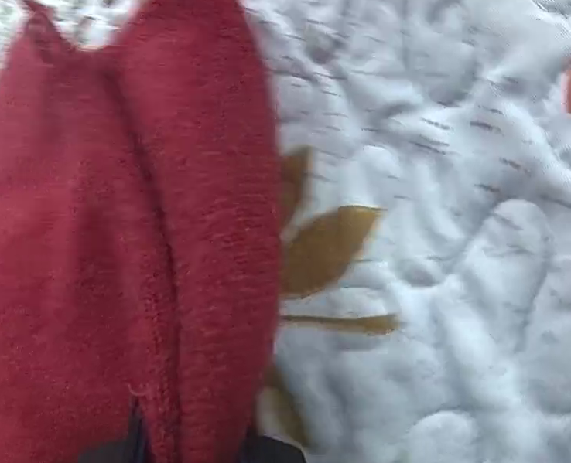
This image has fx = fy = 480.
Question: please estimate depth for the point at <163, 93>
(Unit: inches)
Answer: Approximately 4.4 inches.

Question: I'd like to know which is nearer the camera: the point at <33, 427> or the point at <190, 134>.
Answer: The point at <190, 134>.

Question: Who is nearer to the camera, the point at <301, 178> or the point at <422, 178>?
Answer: The point at <422, 178>.

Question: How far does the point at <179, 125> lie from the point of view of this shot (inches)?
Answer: Approximately 4.3 inches.

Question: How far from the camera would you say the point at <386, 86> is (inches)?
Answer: Approximately 4.1 inches.

